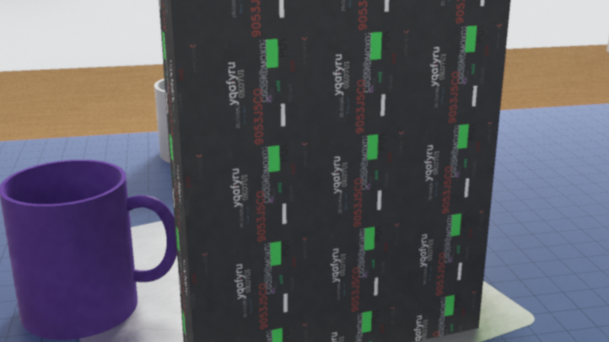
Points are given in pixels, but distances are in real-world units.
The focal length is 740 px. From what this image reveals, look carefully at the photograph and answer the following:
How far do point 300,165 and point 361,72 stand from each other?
7.0 cm

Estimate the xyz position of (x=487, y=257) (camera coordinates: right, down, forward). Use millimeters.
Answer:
(166, 79, 670)

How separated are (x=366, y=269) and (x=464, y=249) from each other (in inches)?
3.01

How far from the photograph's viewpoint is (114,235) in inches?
21.55

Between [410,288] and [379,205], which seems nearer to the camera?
[379,205]

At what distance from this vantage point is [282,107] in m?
0.448

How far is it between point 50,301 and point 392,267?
250mm

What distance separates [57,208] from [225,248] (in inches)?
5.15

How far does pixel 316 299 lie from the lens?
50.6cm

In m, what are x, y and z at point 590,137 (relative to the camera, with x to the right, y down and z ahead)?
(0.380, -0.044, 0.975)

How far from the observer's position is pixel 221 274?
475 mm

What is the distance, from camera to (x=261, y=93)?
44.0 cm

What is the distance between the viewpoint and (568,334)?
1.826ft

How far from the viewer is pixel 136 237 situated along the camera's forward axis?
0.709 m

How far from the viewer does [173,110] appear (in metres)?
0.448

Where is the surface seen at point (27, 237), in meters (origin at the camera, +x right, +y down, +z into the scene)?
(-0.196, 0.047, 0.525)

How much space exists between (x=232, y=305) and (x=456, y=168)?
0.177 meters

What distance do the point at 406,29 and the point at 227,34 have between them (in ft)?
0.372

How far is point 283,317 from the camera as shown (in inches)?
19.79
